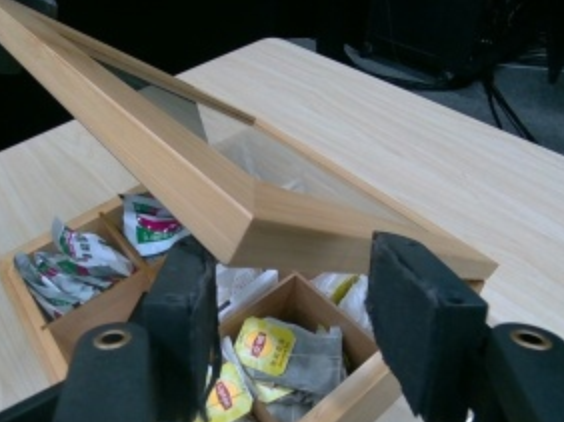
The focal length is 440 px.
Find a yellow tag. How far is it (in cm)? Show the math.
Location: (267, 339)
Opposite edges: (239, 337), (288, 354)
Size in pixels = sqrt((288 - 239)**2 + (354 - 337)**2) = 52 px
Physical size ~ 3.0 cm
Distance from the camera = focal length * physical size / size in pixels = 440 * 3.0 / 52 = 25.4 cm
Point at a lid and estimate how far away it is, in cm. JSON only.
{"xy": [279, 211], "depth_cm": 8.7}
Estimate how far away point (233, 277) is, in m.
0.288
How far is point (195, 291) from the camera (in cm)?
7.3
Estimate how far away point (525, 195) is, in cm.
40.9
